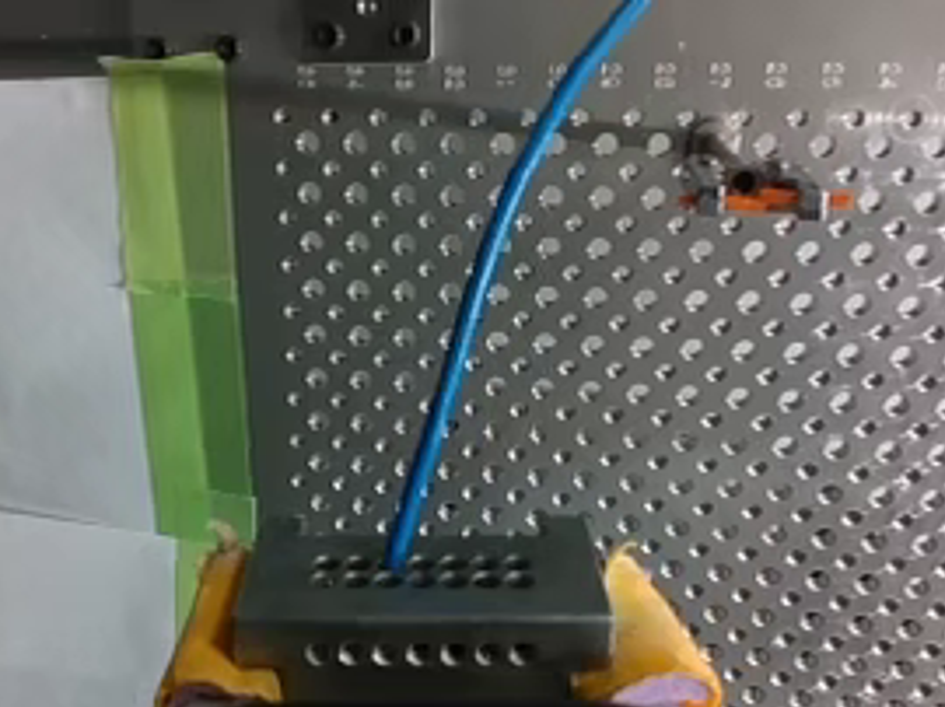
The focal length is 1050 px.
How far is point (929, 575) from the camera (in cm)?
44.8
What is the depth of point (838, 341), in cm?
42.1
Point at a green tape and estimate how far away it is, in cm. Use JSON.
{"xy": [169, 106], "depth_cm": 43.7}
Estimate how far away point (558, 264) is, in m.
0.430
